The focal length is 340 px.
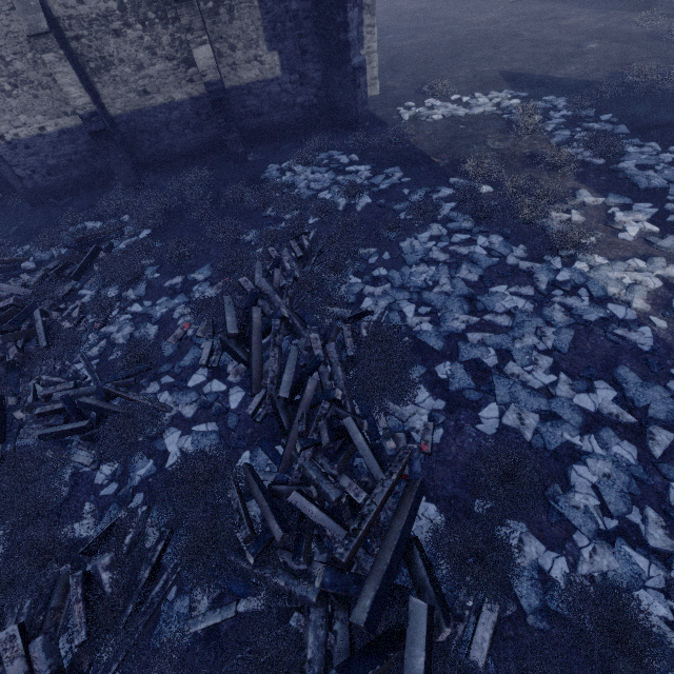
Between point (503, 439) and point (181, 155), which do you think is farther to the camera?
point (181, 155)

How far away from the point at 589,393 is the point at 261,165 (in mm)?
12892

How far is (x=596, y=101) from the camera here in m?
12.4

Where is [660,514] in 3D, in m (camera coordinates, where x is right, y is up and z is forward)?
(4.34, -2.38, 4.52)

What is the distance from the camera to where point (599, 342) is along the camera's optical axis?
6.24 metres

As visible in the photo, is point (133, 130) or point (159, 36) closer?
point (159, 36)

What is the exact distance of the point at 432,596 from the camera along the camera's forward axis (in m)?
4.05

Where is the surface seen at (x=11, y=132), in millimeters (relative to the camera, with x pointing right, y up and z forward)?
(-11568, 7270, 11961)

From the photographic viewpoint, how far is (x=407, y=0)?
3075cm

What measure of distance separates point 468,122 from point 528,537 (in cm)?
1398

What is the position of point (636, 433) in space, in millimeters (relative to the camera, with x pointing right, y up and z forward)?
(4609, -1482, 5184)

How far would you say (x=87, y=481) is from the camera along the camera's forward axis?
19.6 ft

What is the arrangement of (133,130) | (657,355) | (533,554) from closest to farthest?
(533,554), (657,355), (133,130)

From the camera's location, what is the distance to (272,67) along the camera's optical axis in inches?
496

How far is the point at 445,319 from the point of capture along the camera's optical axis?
698cm

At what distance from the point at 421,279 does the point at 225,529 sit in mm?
6210

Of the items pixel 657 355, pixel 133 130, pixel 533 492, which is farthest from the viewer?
pixel 133 130

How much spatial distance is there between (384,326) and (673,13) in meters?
25.6

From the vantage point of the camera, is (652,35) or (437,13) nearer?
(652,35)

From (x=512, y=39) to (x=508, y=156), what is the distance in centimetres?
1388

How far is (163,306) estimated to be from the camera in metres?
8.55

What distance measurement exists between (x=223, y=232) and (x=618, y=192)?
10953mm

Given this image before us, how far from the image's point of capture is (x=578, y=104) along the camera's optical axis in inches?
478
